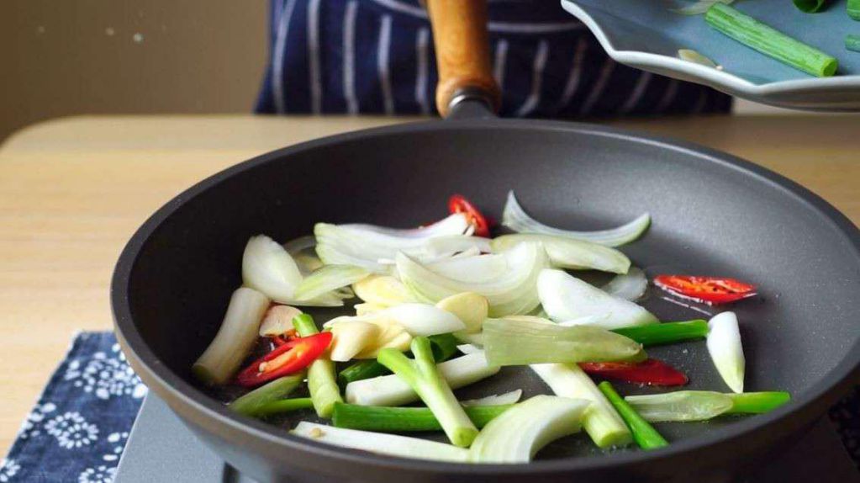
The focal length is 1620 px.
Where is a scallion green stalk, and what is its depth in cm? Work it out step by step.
Position in the image: (403, 416)
Edges: (331, 418), (512, 406)
Size in pixels = √((512 − 331)² + (418 − 406)²) = 181 px
Actual size ≈ 6.2 cm
Depth = focal length × actual size / size in pixels = 1620 × 6.2 / 181 = 55.5 cm
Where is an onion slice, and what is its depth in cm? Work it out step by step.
Position in the image: (495, 291)
Edges: (403, 281), (536, 279)
Size in pixels = √((536 − 403)² + (281 − 279)²) = 133 px
Actual size ≈ 5.3 cm
Depth = focal length × actual size / size in pixels = 1620 × 5.3 / 133 = 64.6 cm
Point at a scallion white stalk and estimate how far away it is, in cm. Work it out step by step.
Position in the image: (554, 342)
Edges: (485, 339), (643, 351)
Size in pixels = √((643 − 485)² + (351 − 339)²) = 158 px
Actual size ≈ 5.7 cm
Depth = focal length × actual size / size in pixels = 1620 × 5.7 / 158 = 58.4 cm
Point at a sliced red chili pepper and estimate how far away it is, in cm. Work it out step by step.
Position in the image: (638, 372)
Edges: (580, 366), (686, 377)
Size in pixels = √((686 − 580)² + (377 − 366)²) = 107 px
Actual size ≈ 3.9 cm
Depth = focal length × actual size / size in pixels = 1620 × 3.9 / 107 = 59.0 cm
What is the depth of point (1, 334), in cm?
70.5
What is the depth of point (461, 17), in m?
0.712
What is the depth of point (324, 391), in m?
0.573
